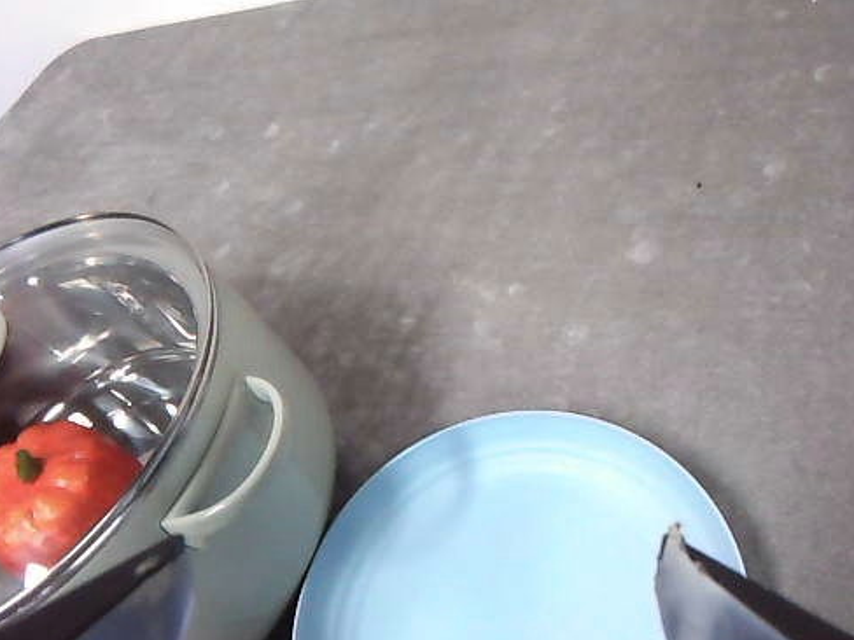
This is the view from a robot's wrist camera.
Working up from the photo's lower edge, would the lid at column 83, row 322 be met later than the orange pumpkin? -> Yes.
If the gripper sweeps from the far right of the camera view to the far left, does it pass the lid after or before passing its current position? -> After.
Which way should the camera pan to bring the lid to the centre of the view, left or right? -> Left.
